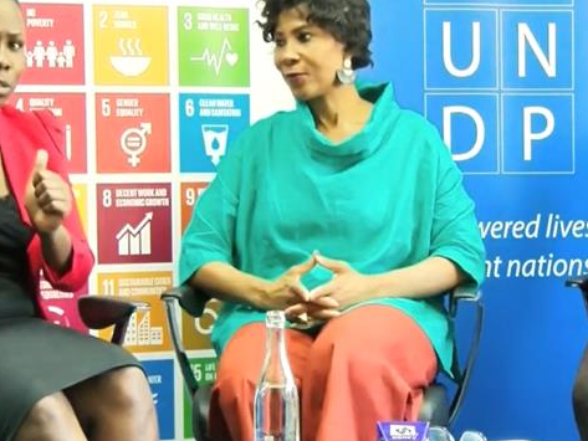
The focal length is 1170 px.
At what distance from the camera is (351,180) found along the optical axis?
2.80 meters

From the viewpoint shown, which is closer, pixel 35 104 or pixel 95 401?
pixel 95 401

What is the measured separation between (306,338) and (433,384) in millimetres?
306

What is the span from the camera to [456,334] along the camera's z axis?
11.3ft

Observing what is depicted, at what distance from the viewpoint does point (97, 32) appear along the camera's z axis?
10.7 ft

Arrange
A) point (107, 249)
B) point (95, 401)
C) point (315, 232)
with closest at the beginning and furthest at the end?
1. point (95, 401)
2. point (315, 232)
3. point (107, 249)

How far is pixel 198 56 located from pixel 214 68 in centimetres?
6

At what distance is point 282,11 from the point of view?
2913 mm

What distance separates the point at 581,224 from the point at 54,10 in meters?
1.68

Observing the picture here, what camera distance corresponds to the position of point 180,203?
3338 millimetres

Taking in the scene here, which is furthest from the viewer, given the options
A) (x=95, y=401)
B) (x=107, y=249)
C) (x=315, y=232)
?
(x=107, y=249)

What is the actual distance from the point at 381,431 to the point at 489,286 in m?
1.85

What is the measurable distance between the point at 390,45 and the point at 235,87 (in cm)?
48

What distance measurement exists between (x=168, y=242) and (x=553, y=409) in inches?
50.5

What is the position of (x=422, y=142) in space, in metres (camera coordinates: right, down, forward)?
(0.32, -0.20, 2.89)

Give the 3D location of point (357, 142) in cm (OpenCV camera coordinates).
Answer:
(15, -19, 281)

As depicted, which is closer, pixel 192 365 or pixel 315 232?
pixel 315 232

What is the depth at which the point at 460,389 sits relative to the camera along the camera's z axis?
2.66m

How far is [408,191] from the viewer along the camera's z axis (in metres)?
2.83

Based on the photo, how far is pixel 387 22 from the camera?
3.42 meters

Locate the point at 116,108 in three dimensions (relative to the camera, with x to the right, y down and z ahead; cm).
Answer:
(-50, -31, 328)

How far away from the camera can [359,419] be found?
2.45 meters

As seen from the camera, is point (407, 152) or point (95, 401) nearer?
point (95, 401)
